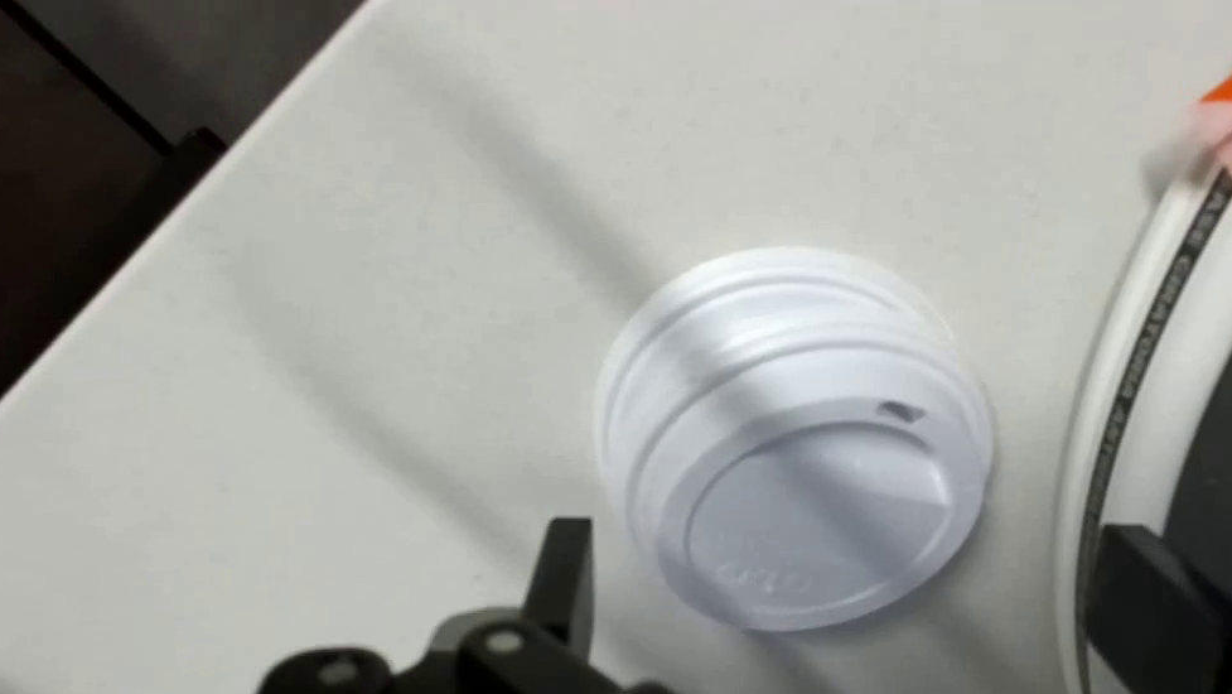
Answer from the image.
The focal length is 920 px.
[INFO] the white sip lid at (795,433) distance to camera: 19 cm
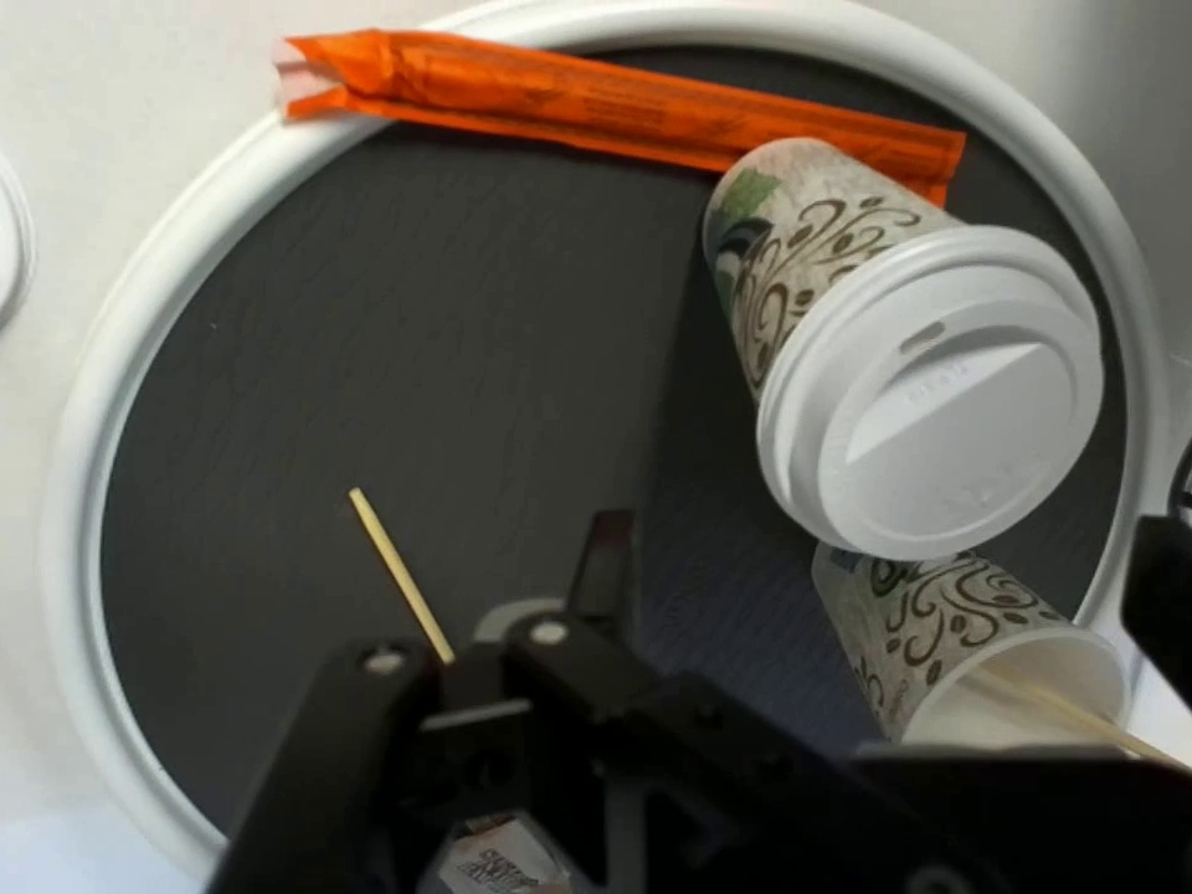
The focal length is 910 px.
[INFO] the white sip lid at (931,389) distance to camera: 21 cm
